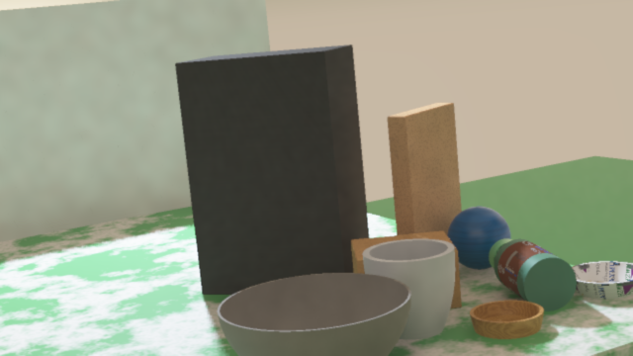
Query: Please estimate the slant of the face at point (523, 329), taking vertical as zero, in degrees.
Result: 12
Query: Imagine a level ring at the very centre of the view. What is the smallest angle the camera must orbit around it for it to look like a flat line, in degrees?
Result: 10
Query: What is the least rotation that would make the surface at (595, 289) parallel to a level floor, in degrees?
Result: 59
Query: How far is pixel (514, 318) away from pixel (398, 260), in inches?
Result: 4.2
